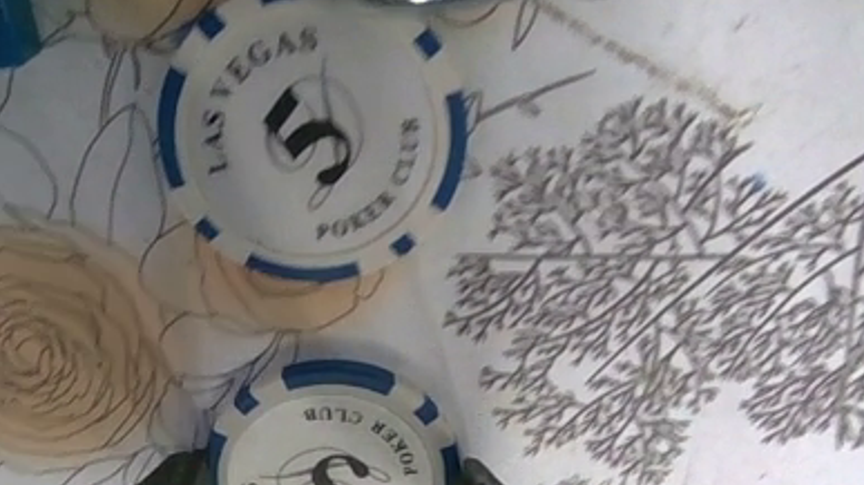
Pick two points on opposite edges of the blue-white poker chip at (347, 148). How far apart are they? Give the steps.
Actual size ≈ 3.9 cm
Endpoints: (162, 99), (459, 179)
Size in the image = √((459 - 162)² + (179 - 99)²) = 308 px
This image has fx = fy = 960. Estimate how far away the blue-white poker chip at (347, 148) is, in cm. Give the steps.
Distance = focal length × actual size / size in the image = 960 × 3.9 / 308 = 12.2 cm
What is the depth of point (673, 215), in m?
0.131
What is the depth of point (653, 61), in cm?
12.1
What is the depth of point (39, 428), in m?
0.148
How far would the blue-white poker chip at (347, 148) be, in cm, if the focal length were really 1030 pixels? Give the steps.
Distance = focal length × actual size / size in the image = 1030 × 3.9 / 308 = 13.0 cm
